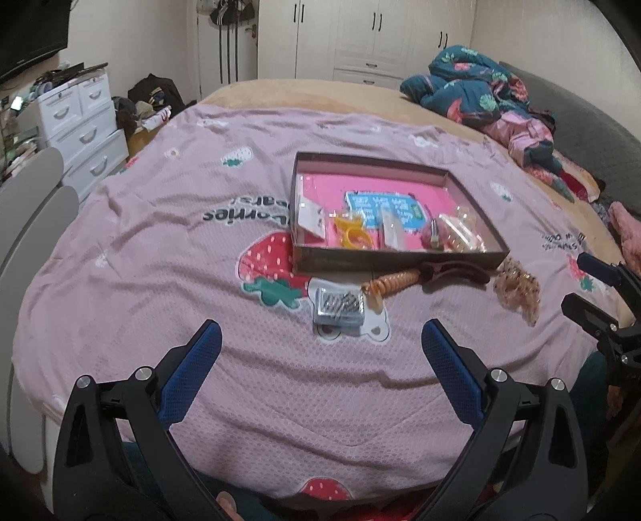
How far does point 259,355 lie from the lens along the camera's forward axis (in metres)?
0.192

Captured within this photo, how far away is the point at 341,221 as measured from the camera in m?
0.304

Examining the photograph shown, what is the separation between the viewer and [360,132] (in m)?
0.569

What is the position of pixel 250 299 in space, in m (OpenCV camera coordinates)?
(-0.067, 0.042, 0.227)

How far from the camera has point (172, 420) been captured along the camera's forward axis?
0.055 metres

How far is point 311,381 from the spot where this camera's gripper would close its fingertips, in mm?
86

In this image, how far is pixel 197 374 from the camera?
0.080 metres

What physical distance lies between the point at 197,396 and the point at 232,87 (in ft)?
4.711

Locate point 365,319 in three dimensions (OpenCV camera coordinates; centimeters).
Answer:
(4.4, 6.1, 23.0)

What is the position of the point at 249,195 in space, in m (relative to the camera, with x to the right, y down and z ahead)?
(-0.102, -0.086, 0.340)

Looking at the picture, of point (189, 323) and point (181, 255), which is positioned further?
point (181, 255)

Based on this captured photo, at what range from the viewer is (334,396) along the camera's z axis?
176mm

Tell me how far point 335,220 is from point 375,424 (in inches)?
9.25

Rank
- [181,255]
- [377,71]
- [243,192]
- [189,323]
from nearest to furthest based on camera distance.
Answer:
[189,323], [181,255], [243,192], [377,71]

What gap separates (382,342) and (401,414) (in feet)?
0.232

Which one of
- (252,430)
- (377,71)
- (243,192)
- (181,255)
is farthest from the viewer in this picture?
(377,71)

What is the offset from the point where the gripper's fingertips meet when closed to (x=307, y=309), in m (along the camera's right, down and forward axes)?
(-0.012, 0.016, 0.101)

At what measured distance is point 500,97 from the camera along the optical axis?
2.733 feet

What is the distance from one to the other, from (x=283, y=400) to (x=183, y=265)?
0.178 meters

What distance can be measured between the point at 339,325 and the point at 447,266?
0.141 metres

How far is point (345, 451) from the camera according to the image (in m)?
0.144

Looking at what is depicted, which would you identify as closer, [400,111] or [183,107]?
[400,111]

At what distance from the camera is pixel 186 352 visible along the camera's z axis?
0.255ft

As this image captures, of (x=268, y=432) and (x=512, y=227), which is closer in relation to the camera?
(x=268, y=432)

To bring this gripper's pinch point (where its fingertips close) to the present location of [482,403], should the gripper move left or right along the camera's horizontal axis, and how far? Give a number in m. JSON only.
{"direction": "right", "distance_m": 0.051}

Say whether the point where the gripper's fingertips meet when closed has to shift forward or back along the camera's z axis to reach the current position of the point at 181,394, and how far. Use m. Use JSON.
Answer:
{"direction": "back", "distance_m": 0.066}

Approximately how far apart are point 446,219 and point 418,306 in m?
0.153
